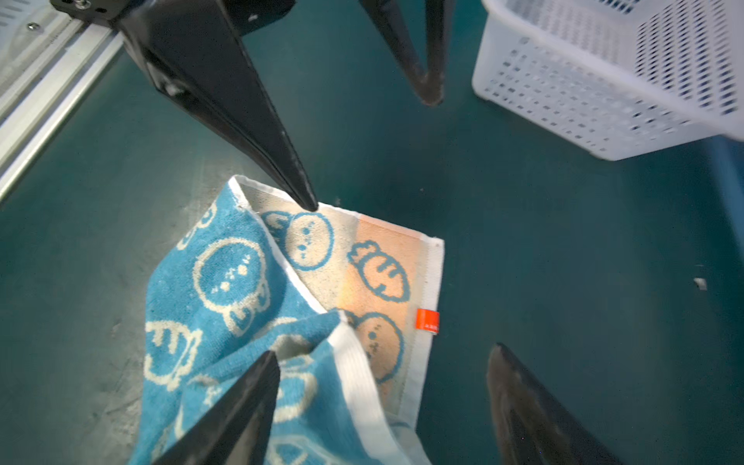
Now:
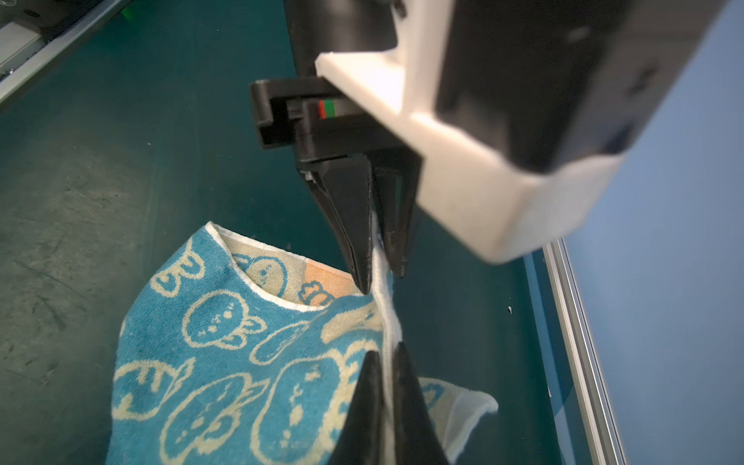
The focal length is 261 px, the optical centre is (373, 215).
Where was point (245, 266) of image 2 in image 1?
[286, 224]
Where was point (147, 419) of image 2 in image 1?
[165, 382]
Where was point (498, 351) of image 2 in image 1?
[681, 350]
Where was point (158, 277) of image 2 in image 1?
[186, 233]
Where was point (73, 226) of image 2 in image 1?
[135, 193]
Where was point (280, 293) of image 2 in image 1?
[328, 255]
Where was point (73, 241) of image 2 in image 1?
[134, 206]
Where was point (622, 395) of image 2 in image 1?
out of view
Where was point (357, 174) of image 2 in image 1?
moved
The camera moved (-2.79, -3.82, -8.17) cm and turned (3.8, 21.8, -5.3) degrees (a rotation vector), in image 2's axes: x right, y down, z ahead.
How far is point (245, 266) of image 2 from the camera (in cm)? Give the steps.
Same point in image 1: (286, 224)
Lens distortion: small
With the camera's turn undone = (286, 224) rotated by (-3.8, -21.8, 5.3) degrees = (150, 230)
Shift in x = 150 − 245 = -95 px
Pixels from centre = 150 − 373 = -223 px
Depth = (focal length × move right − pixels from centre × move ahead) ÷ shift = (261 × (-2.79) − (-223) × (-8.17)) ÷ (-95) = (-728.19 − 1821.91) ÷ (-95) = -2550.1 ÷ (-95) = 26.8 cm
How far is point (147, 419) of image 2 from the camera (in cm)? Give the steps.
Same point in image 1: (165, 382)
Lens distortion: small, but non-square pixels can throw off triangulation
Depth ≈ 17.0 cm
